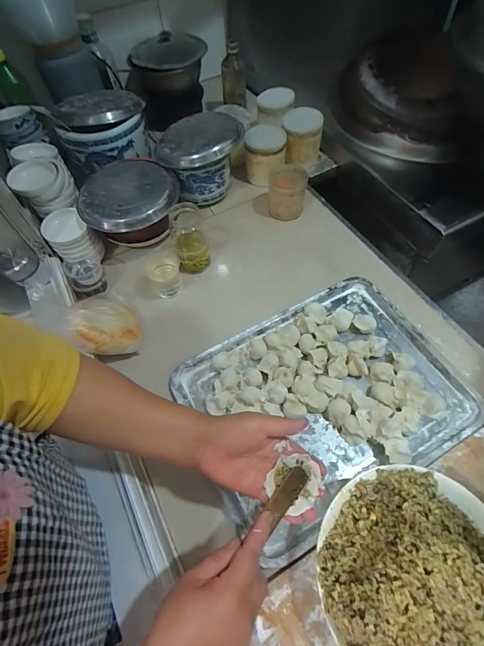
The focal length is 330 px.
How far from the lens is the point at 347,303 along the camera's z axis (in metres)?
0.657

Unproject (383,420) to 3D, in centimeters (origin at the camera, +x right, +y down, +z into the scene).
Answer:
(21.5, 14.8, 50.7)

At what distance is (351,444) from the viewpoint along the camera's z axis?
1.725 ft

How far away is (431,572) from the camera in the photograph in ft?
0.968

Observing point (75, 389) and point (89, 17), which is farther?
point (89, 17)

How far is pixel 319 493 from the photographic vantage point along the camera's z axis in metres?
0.387

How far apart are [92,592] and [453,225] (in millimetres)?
848

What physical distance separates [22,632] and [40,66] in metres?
0.956

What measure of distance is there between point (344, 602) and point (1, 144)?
3.224 ft

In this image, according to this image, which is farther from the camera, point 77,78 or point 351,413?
point 77,78

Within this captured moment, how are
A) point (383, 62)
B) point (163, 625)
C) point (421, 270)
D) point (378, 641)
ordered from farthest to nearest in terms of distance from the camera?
point (383, 62) → point (421, 270) → point (378, 641) → point (163, 625)

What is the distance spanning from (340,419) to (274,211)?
0.485 metres

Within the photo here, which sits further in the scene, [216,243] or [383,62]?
[383,62]

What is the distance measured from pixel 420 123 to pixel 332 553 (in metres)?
0.938

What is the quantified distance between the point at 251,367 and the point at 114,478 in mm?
263

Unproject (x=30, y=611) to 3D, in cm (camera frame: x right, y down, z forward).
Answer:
(-15.0, 20.4, 23.7)

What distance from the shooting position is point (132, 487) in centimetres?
45.3

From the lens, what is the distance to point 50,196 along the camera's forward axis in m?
0.638

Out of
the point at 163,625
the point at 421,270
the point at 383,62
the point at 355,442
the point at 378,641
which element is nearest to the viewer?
the point at 163,625

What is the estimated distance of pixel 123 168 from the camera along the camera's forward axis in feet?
2.358

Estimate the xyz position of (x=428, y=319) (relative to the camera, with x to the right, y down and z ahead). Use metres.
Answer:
(0.358, -0.006, 0.641)

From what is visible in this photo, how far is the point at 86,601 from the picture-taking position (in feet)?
1.055

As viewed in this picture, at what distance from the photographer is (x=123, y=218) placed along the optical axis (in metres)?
0.623
